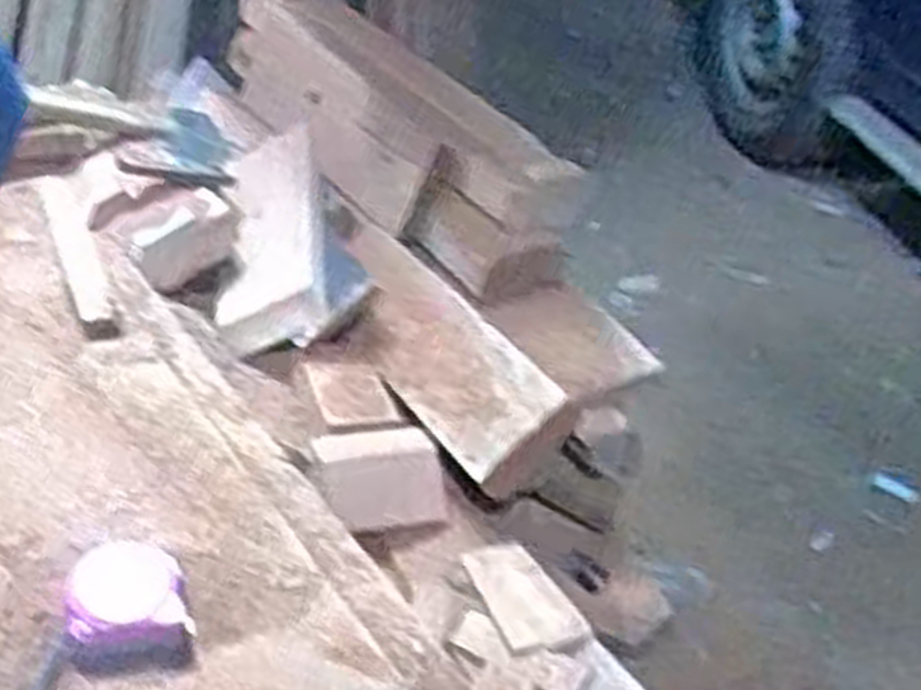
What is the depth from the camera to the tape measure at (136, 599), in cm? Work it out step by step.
Edges: (62, 621), (194, 622)
Real size parallel to the image plane ≈ 7.7 cm
Apparent size = √((194 - 62)² + (622 - 621)²) = 132 px
Focal length ≈ 1190 px
Depth = focal length · real size / apparent size = 1190 · 7.7 / 132 = 69.4 cm
